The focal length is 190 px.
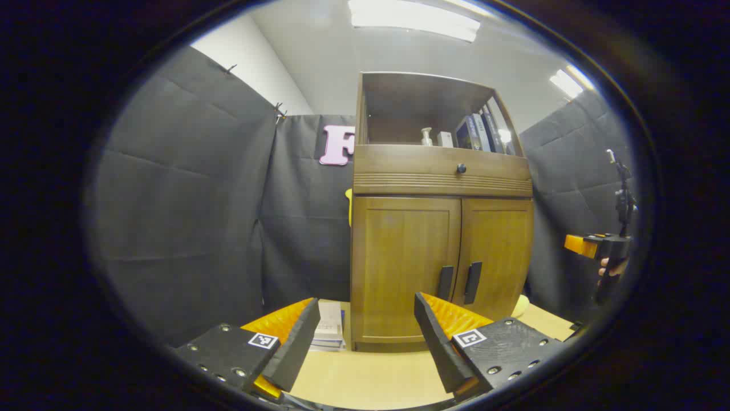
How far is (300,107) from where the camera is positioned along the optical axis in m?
1.959

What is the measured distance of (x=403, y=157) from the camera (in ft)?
1.589

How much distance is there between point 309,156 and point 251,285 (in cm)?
94.5

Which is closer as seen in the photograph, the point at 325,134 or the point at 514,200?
the point at 514,200

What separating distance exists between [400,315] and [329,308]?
1.200 feet

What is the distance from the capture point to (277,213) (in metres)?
0.990

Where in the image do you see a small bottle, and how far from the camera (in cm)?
(425, 136), 70.7 cm

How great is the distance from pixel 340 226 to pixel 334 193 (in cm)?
21.8

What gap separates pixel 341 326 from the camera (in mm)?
522

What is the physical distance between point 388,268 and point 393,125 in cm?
80.3

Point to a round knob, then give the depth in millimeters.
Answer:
(461,169), 449 millimeters

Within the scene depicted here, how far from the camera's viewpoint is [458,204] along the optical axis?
1.502 ft

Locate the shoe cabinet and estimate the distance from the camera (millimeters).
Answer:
(439, 211), 462 millimeters

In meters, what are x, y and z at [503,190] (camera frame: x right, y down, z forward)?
(0.420, -0.061, 0.441)

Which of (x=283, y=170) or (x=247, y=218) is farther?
(x=283, y=170)

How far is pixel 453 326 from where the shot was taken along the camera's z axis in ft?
0.284

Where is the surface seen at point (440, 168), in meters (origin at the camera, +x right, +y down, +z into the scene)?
(0.208, -0.126, 0.470)

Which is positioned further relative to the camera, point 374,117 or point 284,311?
point 374,117

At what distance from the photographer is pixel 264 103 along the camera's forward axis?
37.06 inches

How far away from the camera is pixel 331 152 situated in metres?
1.108
